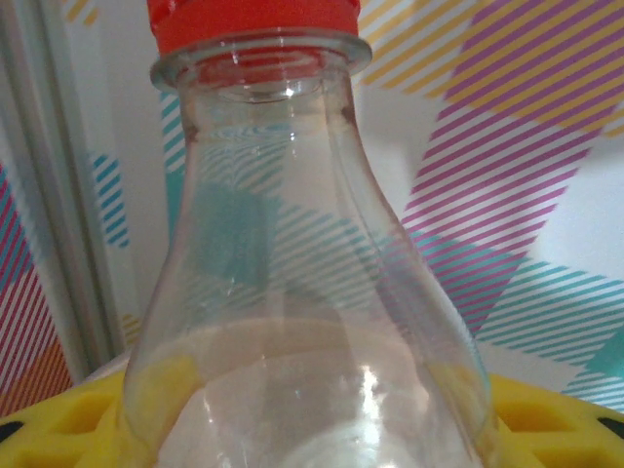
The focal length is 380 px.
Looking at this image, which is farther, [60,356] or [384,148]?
[60,356]

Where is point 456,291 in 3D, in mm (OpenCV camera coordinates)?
(113, 42, 286)

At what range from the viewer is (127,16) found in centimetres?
22.6

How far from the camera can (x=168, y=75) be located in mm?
70

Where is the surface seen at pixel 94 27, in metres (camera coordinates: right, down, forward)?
(-0.131, -0.128, 0.234)

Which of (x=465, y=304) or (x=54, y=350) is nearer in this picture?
(x=465, y=304)

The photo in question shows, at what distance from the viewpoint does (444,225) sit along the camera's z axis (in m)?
0.260

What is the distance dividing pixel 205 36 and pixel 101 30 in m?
0.222

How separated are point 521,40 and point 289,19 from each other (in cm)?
18.5

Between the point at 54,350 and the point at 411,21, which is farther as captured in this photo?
the point at 54,350

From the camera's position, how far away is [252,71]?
0.215ft

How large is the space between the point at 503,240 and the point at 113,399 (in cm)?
25.3

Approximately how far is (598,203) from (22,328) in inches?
16.81

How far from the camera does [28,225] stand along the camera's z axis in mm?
286

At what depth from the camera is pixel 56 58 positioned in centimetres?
23.9

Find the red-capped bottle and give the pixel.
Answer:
(313, 244)

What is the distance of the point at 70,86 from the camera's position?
0.253 m

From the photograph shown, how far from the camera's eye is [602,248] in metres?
0.245
